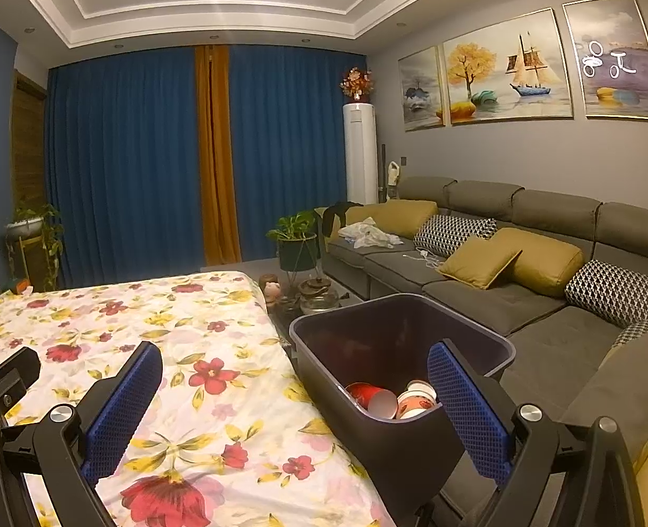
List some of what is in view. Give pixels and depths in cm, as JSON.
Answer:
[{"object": "potted plant", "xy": [296, 239], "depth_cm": 147.3}, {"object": "kettle", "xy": [320, 295], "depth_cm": 111.9}, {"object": "printed paper bowl", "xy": [417, 398], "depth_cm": 43.7}]

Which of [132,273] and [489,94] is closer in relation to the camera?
[489,94]

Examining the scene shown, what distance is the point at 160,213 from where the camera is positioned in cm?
292.9

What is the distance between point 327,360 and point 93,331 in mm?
439

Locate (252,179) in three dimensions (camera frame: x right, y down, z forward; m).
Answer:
(-0.730, -0.873, 3.225)

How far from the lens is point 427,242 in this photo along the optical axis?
232.0cm

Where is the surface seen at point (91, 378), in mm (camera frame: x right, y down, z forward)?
(-328, 170, 358)

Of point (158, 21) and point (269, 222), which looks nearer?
point (158, 21)

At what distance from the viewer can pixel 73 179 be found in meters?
2.456

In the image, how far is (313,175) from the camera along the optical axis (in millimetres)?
3466

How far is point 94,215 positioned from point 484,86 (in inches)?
146.93

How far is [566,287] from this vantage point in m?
1.324

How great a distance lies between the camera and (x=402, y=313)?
51.8cm

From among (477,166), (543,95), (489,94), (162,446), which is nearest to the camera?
(162,446)

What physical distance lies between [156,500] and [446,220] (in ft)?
7.909

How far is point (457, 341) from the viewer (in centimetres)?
44.3

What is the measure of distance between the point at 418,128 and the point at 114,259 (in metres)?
3.326

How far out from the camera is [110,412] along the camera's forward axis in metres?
0.065
